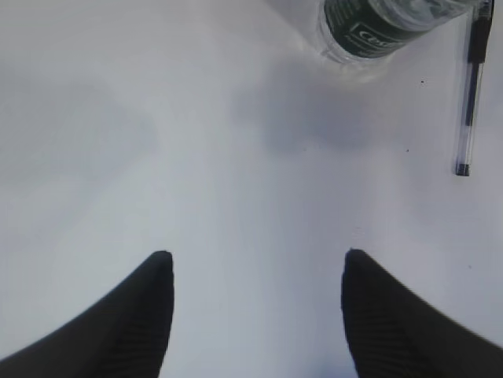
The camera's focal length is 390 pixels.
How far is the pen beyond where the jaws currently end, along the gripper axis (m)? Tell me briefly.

The pen: 0.205 m.

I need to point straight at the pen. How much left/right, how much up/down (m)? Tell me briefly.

Adjust 0.164 m right and 0.080 m up.

